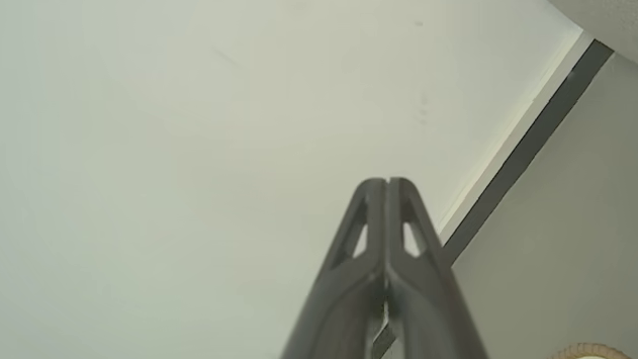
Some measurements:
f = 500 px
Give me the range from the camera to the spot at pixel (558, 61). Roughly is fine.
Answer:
25 in.
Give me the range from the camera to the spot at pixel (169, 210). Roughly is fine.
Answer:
30 in.
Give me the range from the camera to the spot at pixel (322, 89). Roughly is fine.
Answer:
26 in.
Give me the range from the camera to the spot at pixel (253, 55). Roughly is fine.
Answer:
25 in.
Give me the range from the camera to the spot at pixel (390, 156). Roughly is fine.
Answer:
28 in.
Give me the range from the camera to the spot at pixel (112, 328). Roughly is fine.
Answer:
36 in.
